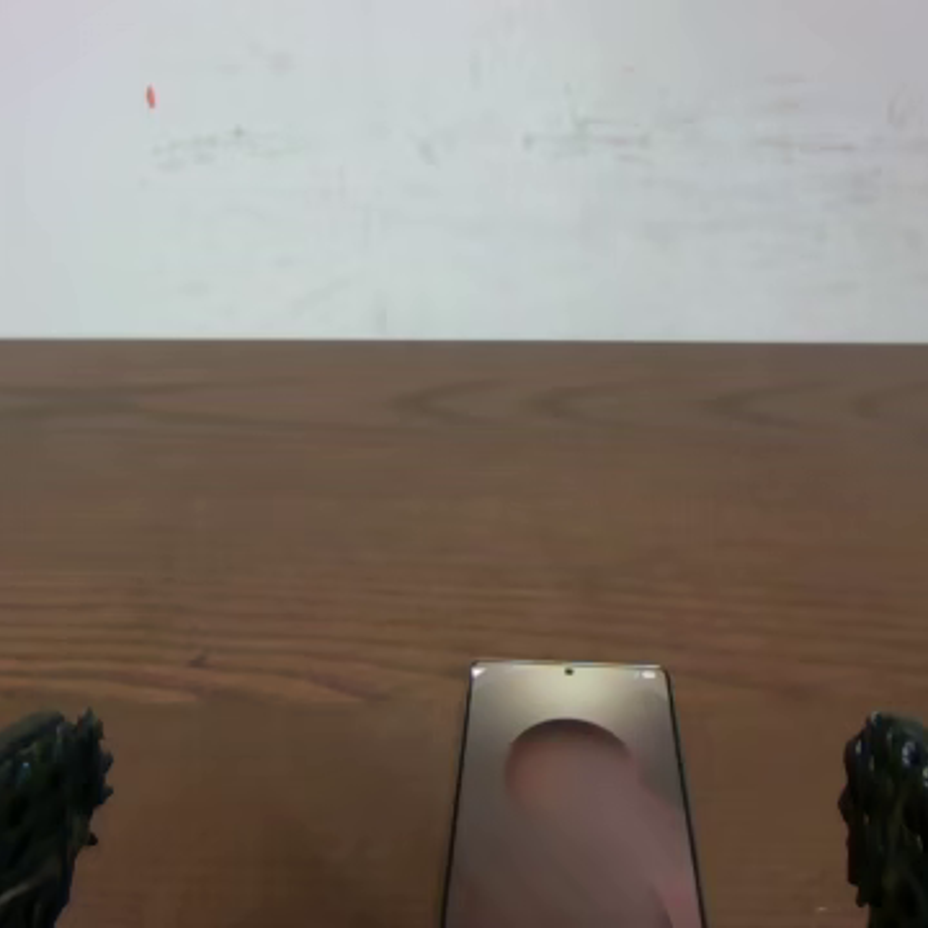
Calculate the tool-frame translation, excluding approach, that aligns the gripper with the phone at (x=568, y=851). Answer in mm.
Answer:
In the end effector's frame, pointing the fingers straight at the phone at (x=568, y=851) calls for a shift of 29 mm right and 148 mm down.
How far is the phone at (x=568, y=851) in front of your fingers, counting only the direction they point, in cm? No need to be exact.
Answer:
Counting only the direction the gripper points, the phone at (x=568, y=851) is ahead of the jaw tips by 11 cm.
